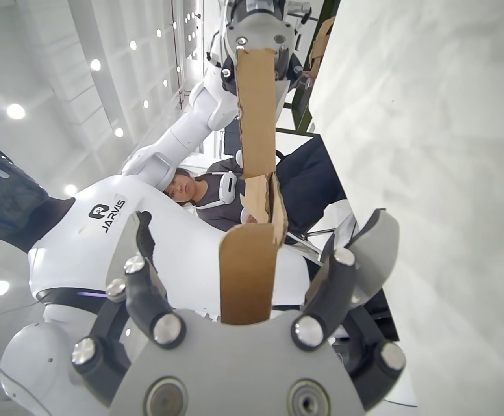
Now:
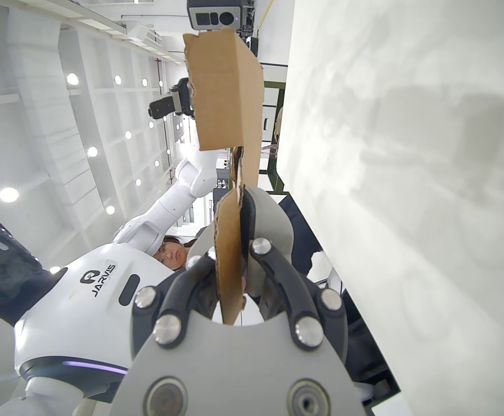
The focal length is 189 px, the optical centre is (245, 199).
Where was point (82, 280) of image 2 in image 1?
[90, 214]
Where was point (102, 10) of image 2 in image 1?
out of view
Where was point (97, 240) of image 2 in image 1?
[109, 162]
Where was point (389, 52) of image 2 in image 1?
out of view
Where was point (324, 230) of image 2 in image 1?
[358, 190]
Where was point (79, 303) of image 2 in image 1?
[90, 239]
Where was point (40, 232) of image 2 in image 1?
[52, 151]
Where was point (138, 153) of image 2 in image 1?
[144, 69]
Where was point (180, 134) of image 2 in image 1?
[192, 47]
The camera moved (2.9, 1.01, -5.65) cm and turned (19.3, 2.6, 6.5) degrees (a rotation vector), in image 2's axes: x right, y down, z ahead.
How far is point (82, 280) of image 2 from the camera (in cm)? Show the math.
In image 1: (90, 214)
Lens distortion: too large to triangulate
Depth ≈ 34.4 cm
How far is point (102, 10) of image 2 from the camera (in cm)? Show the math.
In image 1: out of view, so can't triangulate
Depth ≈ 400.4 cm
